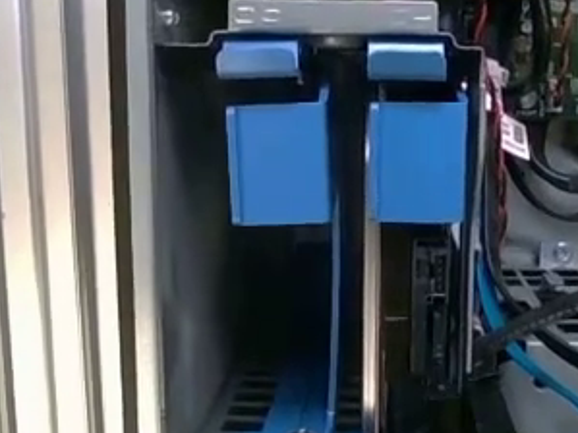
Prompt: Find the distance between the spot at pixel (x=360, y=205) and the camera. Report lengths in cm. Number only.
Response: 17.8

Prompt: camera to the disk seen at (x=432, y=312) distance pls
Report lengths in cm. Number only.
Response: 17.3

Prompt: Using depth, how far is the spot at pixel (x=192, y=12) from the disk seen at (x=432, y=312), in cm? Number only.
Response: 8.6

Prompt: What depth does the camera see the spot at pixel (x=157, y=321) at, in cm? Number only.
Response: 16.7

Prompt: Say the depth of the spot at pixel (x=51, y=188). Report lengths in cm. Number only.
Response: 34.6

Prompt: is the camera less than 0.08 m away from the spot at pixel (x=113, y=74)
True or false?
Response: false

